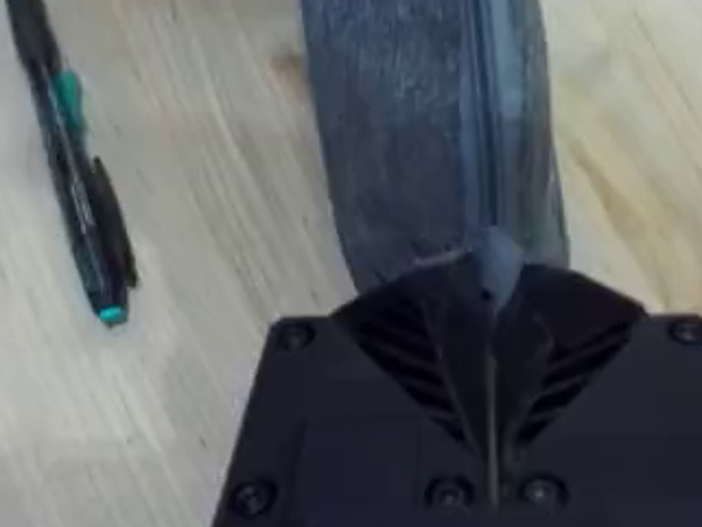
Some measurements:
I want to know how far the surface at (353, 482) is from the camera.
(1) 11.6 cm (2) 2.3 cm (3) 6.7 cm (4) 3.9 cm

1

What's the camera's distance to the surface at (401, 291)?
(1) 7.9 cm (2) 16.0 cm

2

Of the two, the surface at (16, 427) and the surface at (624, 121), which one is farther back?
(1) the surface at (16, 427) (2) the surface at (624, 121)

2

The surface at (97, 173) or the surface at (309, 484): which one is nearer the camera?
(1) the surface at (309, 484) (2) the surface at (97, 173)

1

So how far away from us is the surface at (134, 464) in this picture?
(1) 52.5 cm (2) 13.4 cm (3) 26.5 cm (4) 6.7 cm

3

